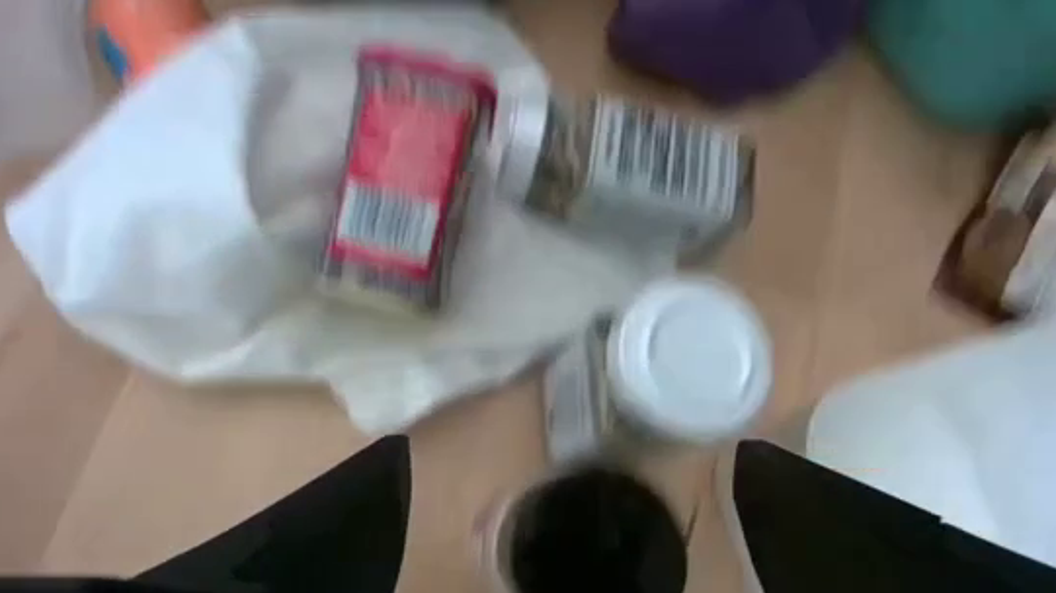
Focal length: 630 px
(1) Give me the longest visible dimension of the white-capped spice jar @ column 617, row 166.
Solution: Somewhere around 4.2 inches.
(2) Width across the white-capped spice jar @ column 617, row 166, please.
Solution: 2.2 inches or so.
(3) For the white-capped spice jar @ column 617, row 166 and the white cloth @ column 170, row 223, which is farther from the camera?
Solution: The white-capped spice jar lies farther out.
